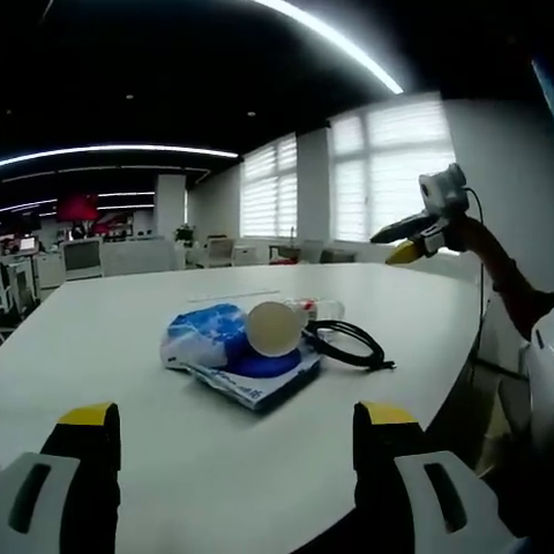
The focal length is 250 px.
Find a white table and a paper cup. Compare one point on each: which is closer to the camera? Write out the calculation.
White table: pixel (109, 346), depth ≈ 35.8 cm
Paper cup: pixel (274, 327), depth ≈ 30.7 cm
Depths: 30.7 < 35.8
Closer: paper cup
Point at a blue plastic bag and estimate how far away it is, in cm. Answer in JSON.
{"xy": [204, 335], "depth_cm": 28.1}
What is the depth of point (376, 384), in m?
0.258
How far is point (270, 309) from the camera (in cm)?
30.9
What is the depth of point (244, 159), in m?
4.622
